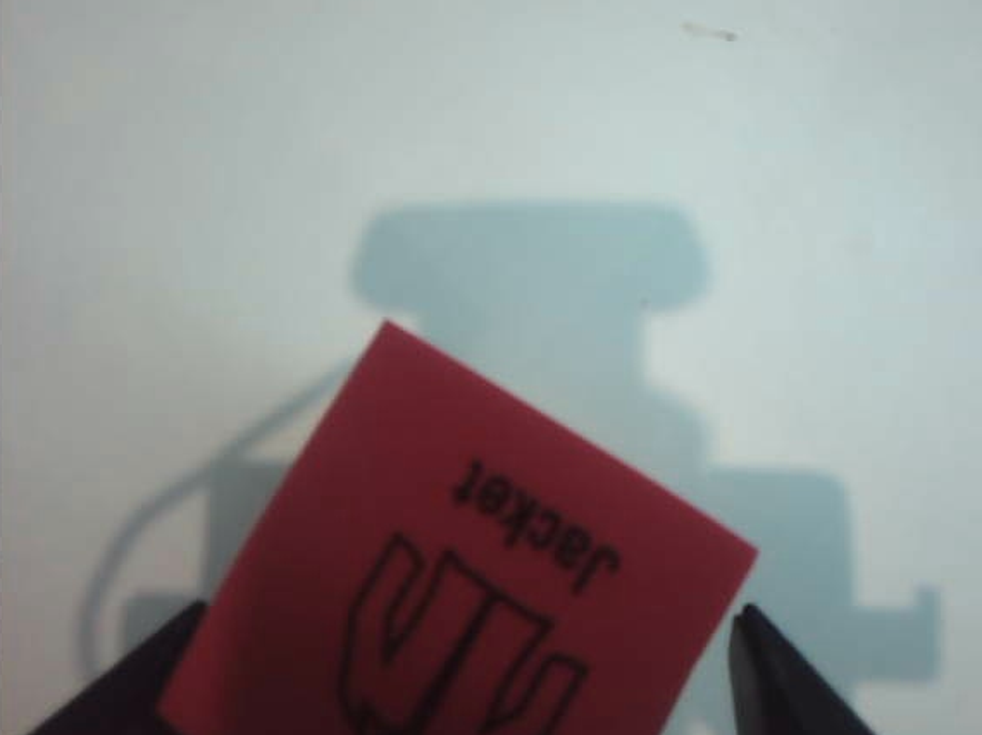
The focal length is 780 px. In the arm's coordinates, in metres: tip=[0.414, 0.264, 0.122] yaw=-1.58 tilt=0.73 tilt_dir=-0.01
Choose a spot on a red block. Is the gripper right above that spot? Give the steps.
Red block: pixel (459, 575)
Going straight down, the gripper lands at: (477, 632)
Gap right in the image ~ 0.000 m
Gap up in the image ~ 0.008 m
Image right, in the arm's axes = (cos(yaw), sin(yaw)) = (cos(-1.58), sin(-1.58)) = (-0.009, -1.000)
Image up, in the arm's axes = (-sin(yaw), cos(yaw)) = (1.000, -0.009)
Move = gap right * image right + gap up * image up = 0.000 * (-0.009, -1.000) + 0.008 * (1.000, -0.009) = (0.008, 0.000) m
New position = tip + move = (0.414, 0.264) + (0.008, 0.000) = (0.422, 0.264) m
Length of the move = sqrt(0.008**2 + 0.000**2) = 0.008 m
Lined up (within 0.02 m)? 0.008 < 0.02, so yes
